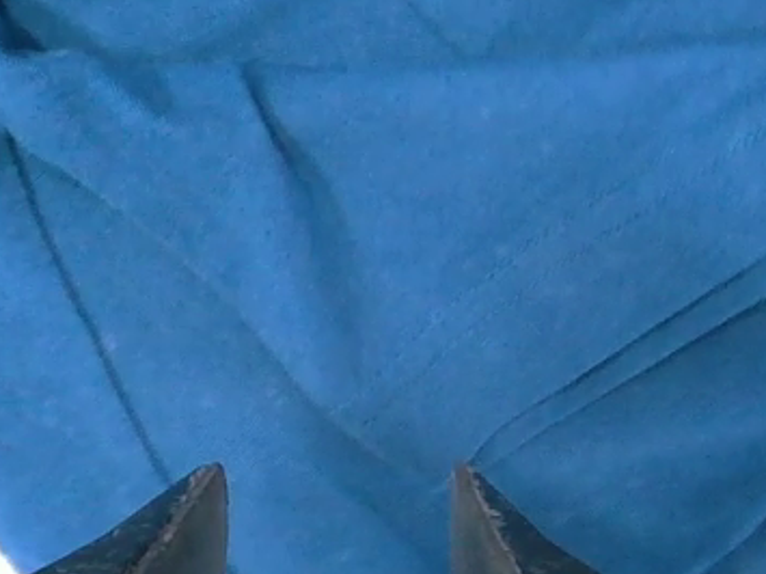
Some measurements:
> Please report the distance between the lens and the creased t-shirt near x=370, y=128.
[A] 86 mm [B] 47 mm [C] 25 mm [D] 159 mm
D
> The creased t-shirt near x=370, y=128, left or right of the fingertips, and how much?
right: 6 mm
